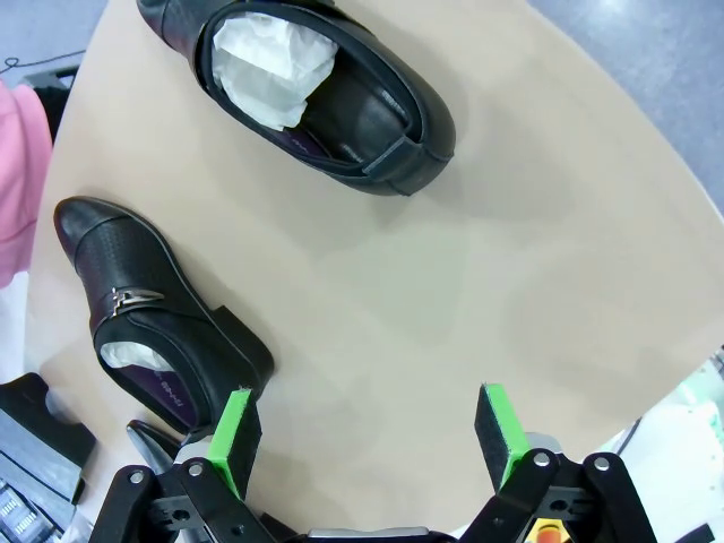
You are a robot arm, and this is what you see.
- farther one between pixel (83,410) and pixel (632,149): pixel (83,410)
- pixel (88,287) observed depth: 29.6 cm
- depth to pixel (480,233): 26.1 cm
